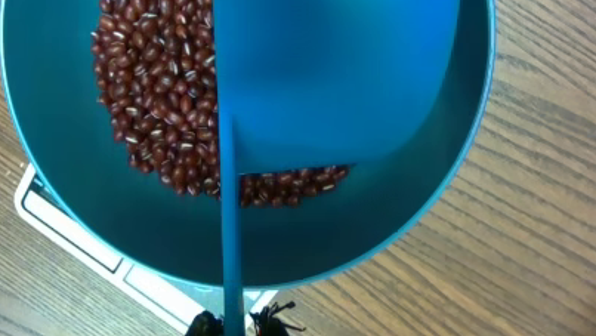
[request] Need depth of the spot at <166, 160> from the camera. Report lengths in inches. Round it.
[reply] 8 in
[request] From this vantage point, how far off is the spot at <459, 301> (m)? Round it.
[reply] 0.28 m
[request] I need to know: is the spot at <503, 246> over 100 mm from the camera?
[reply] Yes
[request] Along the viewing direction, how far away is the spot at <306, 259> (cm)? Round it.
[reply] 18 cm
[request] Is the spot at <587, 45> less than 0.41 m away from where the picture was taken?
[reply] Yes
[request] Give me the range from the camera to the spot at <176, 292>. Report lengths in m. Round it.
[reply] 0.27 m
